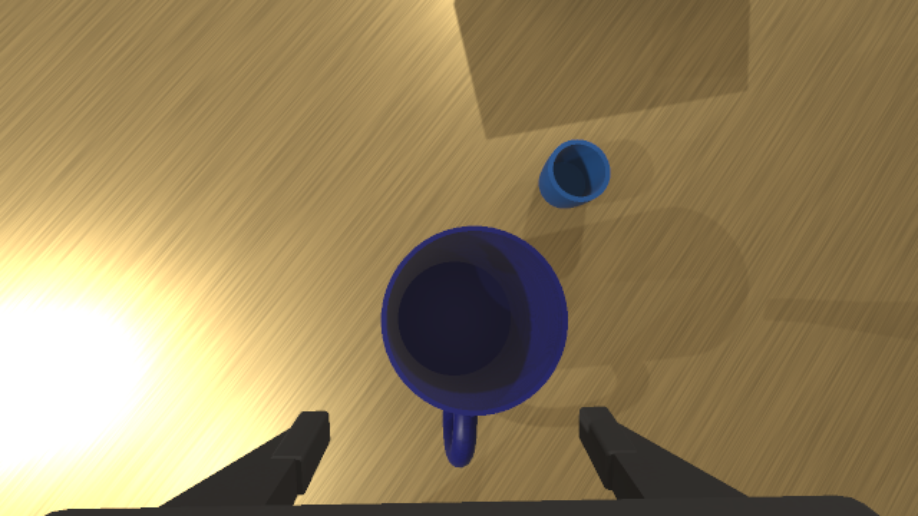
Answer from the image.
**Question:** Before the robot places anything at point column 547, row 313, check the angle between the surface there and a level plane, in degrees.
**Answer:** 89

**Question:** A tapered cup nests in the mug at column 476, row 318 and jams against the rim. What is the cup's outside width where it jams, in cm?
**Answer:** 6.9

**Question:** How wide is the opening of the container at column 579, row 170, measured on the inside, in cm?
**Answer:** 3.0

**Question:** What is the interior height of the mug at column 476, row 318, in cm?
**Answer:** 8.7

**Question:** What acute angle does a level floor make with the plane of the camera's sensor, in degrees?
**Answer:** 9

